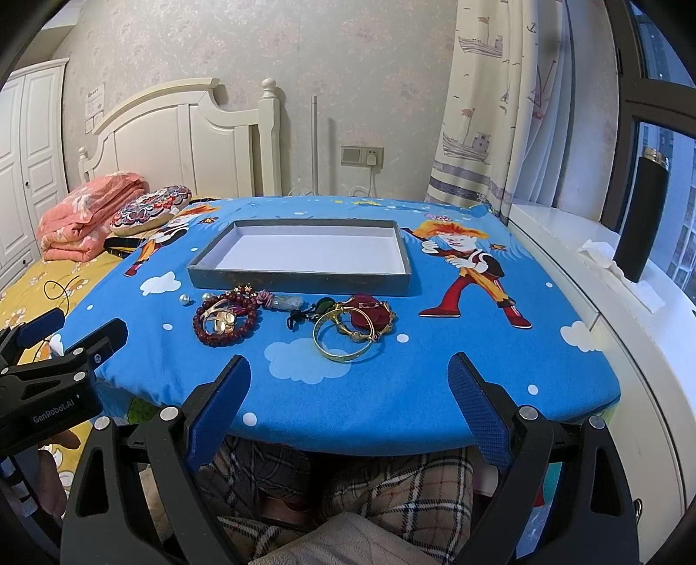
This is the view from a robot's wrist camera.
From where the picture was taken, the surface at (x=343, y=327) is about 27 centimeters away.
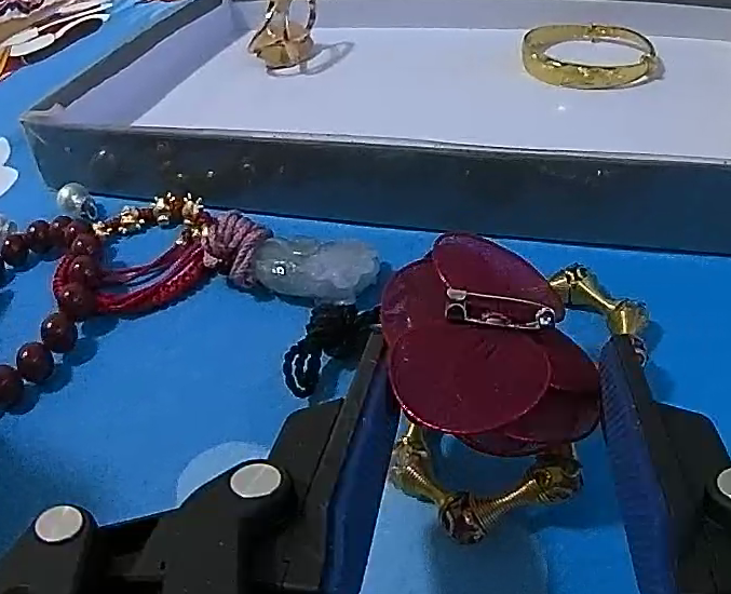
From where the picture was taken, the surface at (x=188, y=352) is about 18 centimeters away.
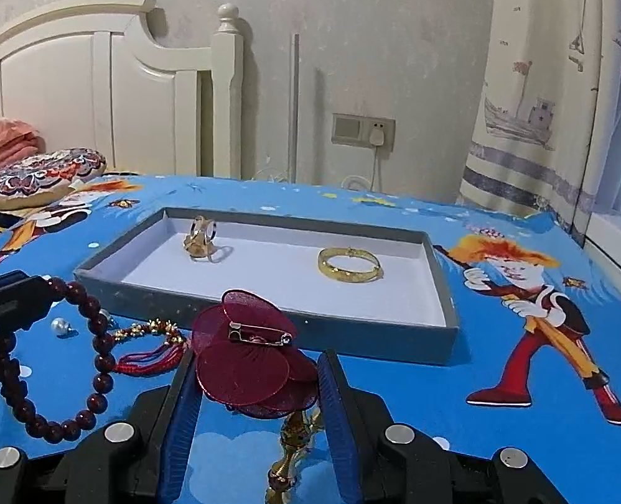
From where the picture was taken, the surface at (x=28, y=134) is about 110 centimeters away.
